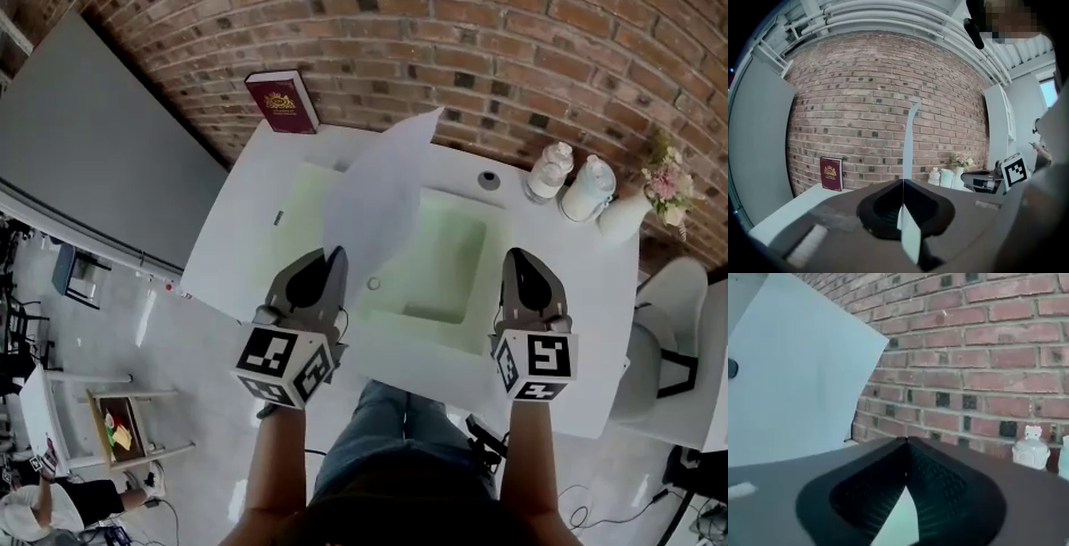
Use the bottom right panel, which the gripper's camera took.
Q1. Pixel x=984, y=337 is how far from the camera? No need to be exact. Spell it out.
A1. Thirty-six centimetres

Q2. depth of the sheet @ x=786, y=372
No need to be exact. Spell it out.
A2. Eighteen centimetres

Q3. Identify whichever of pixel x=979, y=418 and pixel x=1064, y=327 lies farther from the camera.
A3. Pixel x=979, y=418

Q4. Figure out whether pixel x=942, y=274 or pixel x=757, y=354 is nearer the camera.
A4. Pixel x=757, y=354

